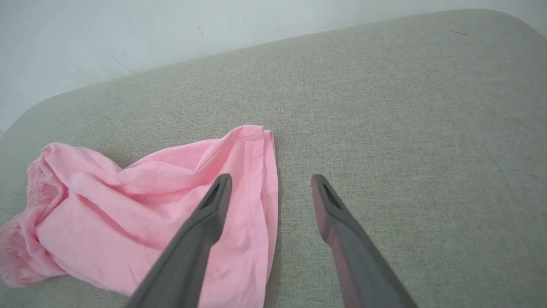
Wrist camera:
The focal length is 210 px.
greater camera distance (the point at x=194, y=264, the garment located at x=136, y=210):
the garment located at x=136, y=210
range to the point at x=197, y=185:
19.5 centimeters
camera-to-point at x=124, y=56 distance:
54.6 centimeters
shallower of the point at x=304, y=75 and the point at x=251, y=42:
the point at x=304, y=75
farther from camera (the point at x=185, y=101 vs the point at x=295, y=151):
the point at x=185, y=101
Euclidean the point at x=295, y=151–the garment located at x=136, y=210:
15.5 centimeters
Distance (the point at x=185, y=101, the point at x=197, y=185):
16.2 centimeters
